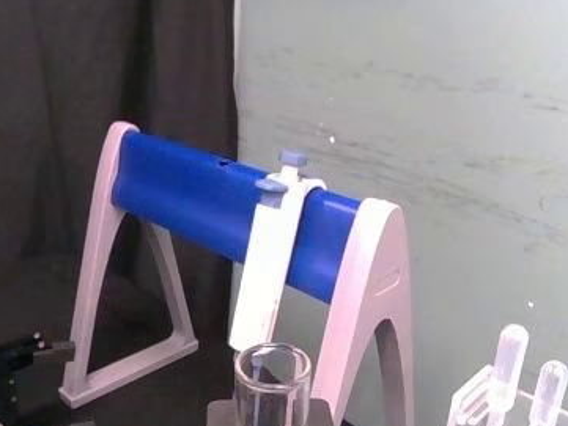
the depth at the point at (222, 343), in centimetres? 74.3
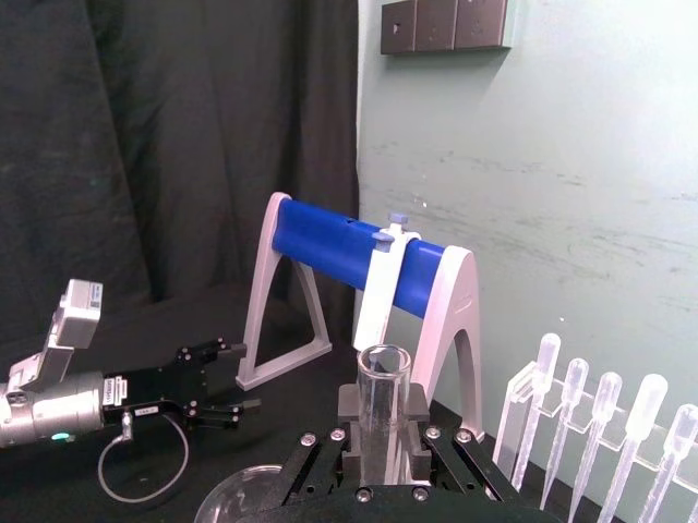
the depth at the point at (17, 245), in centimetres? 69.1
